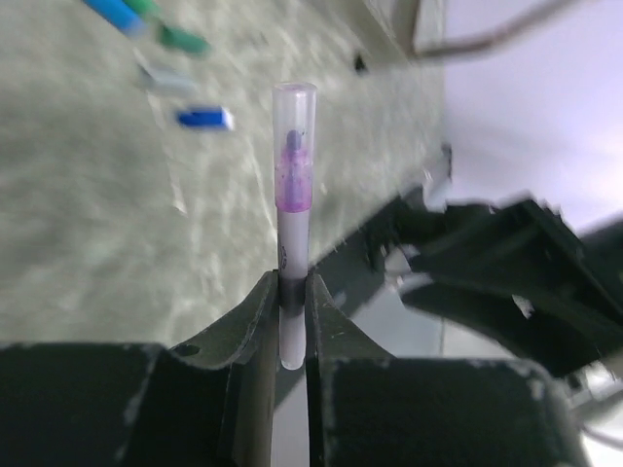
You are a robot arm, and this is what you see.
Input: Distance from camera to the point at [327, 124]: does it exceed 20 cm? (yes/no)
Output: yes
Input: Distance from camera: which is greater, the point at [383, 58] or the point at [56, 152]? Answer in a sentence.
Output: In terms of distance to the camera, between the point at [383, 58] and the point at [56, 152] the larger belongs to the point at [383, 58].
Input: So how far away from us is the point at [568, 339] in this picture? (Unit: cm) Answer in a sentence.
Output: The image puts the point at [568, 339] at a depth of 24.8 cm.
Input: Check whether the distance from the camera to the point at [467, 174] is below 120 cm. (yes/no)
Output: yes
